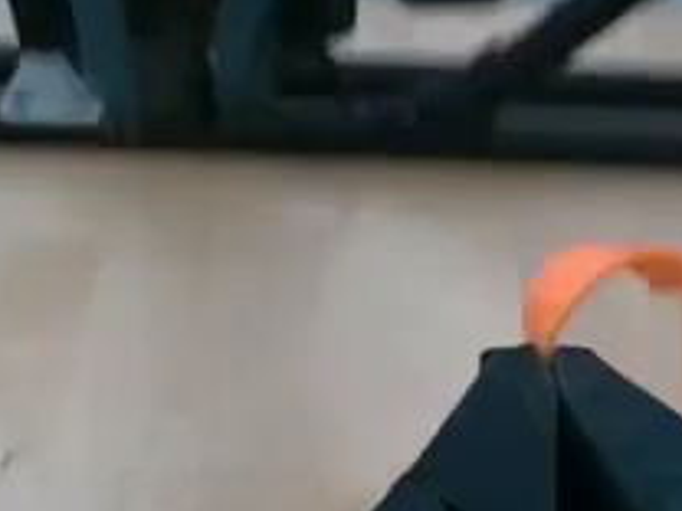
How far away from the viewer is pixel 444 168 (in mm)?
541

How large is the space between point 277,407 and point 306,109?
0.584ft

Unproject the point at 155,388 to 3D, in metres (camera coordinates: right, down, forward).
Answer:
(-0.072, 0.052, 0.435)

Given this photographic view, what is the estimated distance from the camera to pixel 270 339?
45.4cm

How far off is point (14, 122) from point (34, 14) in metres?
0.270

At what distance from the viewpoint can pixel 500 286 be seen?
0.477 meters

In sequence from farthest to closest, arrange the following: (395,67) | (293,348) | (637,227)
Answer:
(395,67), (637,227), (293,348)

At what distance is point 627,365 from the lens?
0.441 metres

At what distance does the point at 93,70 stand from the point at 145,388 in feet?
0.732

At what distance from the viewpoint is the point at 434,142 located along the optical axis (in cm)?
53.8

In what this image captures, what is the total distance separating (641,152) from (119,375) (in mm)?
280

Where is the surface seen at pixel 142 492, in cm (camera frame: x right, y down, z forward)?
(-7.1, 8.6, 39.9)

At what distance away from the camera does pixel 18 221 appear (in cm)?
51.1

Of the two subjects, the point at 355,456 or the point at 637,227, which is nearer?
the point at 355,456

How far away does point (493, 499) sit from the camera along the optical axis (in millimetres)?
72

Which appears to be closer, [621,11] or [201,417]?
[201,417]

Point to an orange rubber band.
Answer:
(654,293)

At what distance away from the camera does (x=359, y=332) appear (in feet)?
1.499
